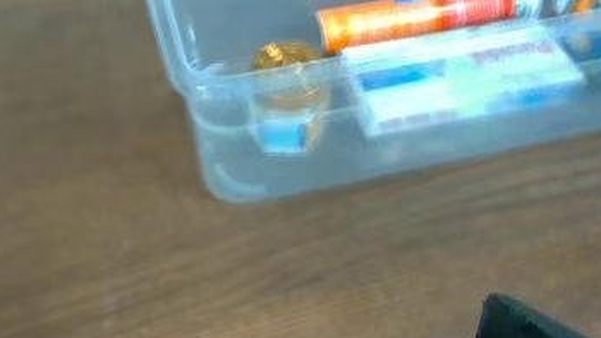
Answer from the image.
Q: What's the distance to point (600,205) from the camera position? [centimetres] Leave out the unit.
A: 31.2
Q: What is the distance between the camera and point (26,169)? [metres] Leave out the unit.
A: 0.307
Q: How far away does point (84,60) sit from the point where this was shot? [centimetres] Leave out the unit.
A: 36.1
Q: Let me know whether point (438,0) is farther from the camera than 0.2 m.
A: Yes
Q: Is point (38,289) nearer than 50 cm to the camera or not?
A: Yes
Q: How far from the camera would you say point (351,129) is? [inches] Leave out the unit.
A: 10.7
